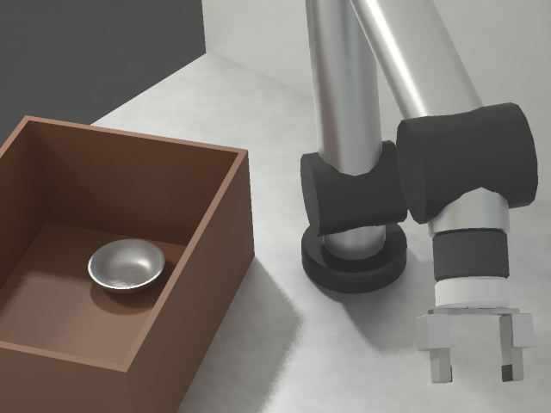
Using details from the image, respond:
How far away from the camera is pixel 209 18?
7.639ft

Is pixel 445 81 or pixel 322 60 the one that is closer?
pixel 445 81

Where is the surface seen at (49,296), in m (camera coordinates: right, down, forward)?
(-0.285, 0.114, 1.923)

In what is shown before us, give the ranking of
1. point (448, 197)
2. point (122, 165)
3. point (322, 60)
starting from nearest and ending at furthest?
point (448, 197), point (322, 60), point (122, 165)

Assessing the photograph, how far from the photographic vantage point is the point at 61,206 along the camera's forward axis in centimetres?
201.5

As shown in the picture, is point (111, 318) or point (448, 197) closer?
point (448, 197)

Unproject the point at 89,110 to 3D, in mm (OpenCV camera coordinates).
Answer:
(-415, -215, 3405)

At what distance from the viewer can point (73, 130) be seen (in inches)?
75.79

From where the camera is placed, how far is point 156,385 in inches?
65.84

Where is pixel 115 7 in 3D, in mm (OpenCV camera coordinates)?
(-393, -491, 3751)

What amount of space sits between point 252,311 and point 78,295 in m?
0.223

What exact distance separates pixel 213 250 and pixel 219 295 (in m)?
0.077

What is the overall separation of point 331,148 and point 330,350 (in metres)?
0.243

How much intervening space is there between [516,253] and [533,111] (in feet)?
0.604

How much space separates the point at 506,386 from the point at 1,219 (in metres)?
0.656

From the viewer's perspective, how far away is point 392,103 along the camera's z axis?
2.141 m

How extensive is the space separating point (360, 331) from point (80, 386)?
15.57 inches

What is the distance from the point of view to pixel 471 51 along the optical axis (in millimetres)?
1984

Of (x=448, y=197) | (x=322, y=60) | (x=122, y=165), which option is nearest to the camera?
(x=448, y=197)

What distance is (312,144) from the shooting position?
7.088 feet

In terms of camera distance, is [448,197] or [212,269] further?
[212,269]

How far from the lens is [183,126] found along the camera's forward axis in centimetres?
220.7

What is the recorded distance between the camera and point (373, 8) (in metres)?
1.565
